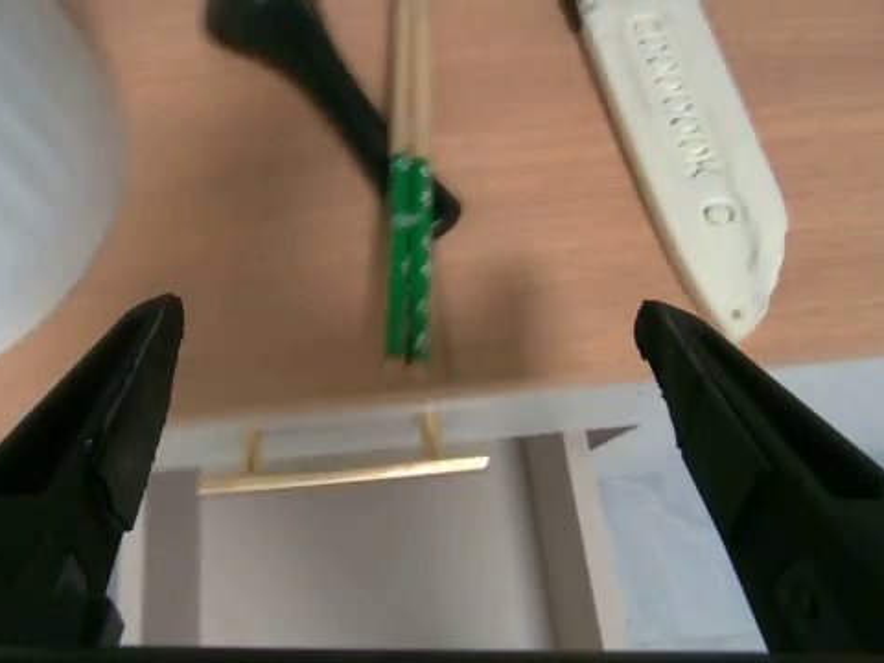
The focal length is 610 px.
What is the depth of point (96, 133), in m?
0.22
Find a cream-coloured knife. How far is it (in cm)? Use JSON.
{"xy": [676, 107], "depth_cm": 24.3}
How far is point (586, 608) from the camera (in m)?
0.46
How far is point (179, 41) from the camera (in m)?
0.28
